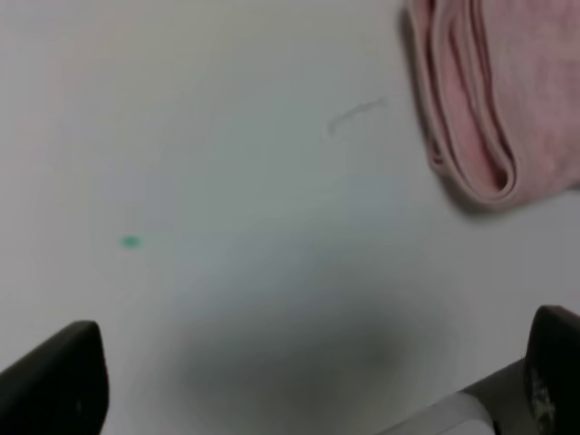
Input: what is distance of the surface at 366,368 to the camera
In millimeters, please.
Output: 360
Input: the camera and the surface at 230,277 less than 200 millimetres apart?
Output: no
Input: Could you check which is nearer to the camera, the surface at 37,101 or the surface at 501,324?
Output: surface at 37,101
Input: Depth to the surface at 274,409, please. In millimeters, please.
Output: 330
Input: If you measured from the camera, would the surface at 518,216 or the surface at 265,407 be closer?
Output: surface at 265,407
